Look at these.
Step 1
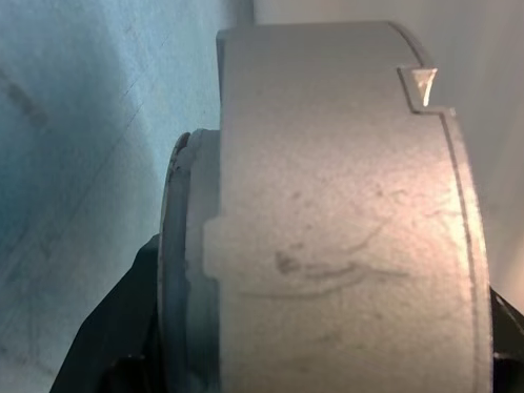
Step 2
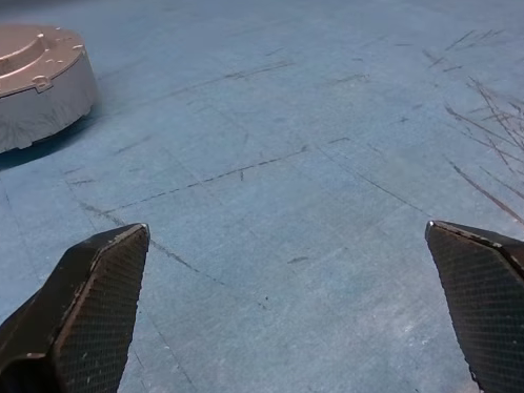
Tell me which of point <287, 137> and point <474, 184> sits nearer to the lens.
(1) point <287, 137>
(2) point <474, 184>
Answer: 2
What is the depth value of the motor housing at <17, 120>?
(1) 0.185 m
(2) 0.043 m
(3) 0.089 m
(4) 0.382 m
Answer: 1
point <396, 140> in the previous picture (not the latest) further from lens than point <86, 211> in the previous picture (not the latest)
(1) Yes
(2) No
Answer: 2
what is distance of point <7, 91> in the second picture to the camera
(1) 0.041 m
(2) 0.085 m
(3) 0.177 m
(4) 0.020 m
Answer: 3
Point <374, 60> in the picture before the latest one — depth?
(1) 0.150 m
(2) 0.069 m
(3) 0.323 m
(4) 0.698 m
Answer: 2
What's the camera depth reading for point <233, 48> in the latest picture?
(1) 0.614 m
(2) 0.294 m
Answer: 2
